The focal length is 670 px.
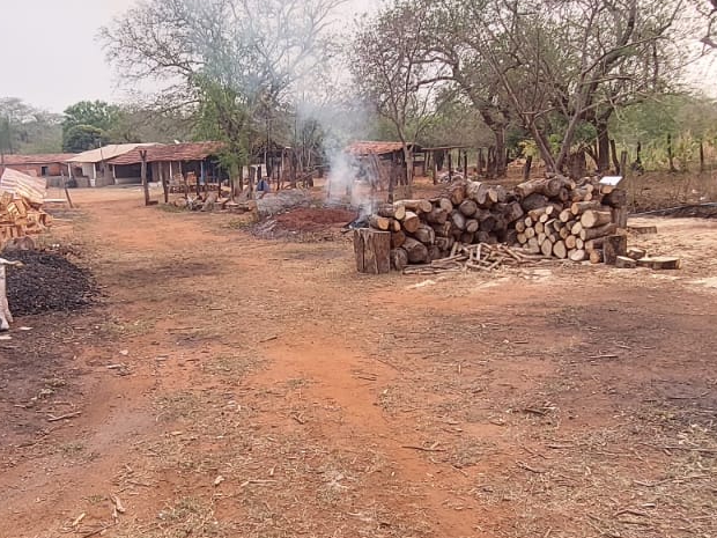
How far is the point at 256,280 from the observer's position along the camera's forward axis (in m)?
9.47

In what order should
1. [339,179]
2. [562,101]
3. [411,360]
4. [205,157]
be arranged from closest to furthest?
[411,360] < [562,101] < [339,179] < [205,157]

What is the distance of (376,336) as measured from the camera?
20.3 ft

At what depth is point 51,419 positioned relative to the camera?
417cm

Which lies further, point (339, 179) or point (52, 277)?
point (339, 179)

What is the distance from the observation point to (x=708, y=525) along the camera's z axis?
2844 mm

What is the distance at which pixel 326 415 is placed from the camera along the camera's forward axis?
418 cm

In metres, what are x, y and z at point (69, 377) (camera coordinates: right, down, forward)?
(-2.29, 0.86, 5.04)

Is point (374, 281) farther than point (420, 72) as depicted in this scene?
No

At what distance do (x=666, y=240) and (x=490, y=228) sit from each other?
352 cm

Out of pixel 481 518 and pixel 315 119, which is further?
pixel 315 119

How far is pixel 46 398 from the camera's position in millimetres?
4558

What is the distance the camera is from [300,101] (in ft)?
83.0

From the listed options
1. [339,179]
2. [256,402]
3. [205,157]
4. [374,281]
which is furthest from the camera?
[205,157]

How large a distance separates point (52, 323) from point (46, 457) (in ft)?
11.9

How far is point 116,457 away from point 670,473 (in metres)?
2.86

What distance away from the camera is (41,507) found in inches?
118

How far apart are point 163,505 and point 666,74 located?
61.6 ft

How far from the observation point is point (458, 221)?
10.1 m

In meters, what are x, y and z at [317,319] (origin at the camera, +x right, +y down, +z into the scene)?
(-0.46, 0.54, 6.90)

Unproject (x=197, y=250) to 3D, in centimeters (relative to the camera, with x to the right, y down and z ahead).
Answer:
(-326, -34, 1311)

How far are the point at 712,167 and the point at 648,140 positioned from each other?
213 inches

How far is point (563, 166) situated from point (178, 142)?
2265 centimetres
